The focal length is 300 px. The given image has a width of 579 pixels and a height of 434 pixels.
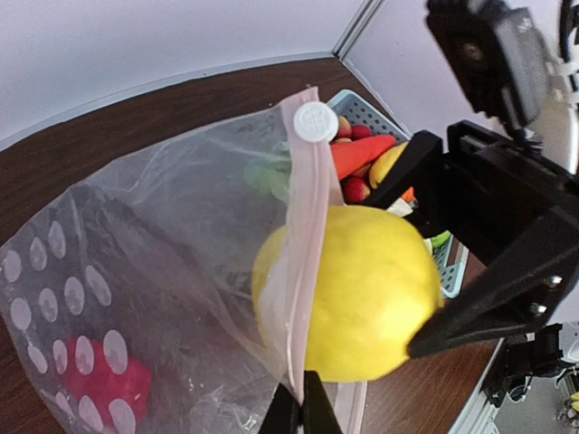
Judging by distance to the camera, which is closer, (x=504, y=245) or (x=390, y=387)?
(x=504, y=245)

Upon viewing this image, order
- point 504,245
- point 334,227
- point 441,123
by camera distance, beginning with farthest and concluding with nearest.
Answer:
point 441,123 > point 504,245 > point 334,227

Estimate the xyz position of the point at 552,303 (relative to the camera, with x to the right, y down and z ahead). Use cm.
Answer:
(11.1, 3.3, 9.7)

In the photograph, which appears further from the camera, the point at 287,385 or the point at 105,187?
the point at 105,187

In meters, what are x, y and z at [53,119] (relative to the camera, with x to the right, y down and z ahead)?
(-0.351, -0.154, 0.324)

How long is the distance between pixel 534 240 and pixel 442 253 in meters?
0.382

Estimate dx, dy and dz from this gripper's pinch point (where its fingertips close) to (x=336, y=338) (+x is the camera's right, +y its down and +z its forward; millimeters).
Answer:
(12, -16, 3)

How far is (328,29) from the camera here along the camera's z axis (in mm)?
580

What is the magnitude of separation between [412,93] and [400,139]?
0.774 feet

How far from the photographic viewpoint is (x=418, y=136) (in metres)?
0.152

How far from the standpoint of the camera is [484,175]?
5.10 inches

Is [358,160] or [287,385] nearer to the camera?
[287,385]

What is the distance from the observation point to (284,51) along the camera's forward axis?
573 millimetres

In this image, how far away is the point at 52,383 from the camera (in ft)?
0.695

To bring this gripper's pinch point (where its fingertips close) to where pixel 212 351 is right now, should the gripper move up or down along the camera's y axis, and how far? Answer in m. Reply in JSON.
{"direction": "down", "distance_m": 0.066}

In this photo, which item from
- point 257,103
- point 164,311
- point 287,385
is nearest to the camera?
point 287,385

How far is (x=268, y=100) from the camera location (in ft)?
1.602

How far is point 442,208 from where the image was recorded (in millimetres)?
169

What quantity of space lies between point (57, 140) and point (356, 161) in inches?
15.94

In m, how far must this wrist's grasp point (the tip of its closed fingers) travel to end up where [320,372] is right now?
0.013

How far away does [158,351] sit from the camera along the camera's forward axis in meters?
0.259

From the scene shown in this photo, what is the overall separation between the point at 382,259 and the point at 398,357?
38 millimetres

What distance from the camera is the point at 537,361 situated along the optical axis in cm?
37.4

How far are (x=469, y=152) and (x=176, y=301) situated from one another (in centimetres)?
27.4

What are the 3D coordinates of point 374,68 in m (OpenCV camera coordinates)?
(0.186, -0.378, 0.645)

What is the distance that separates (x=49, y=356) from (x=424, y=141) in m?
0.380

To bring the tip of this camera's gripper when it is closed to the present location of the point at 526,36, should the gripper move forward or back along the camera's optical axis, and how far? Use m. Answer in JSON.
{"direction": "back", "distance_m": 0.034}
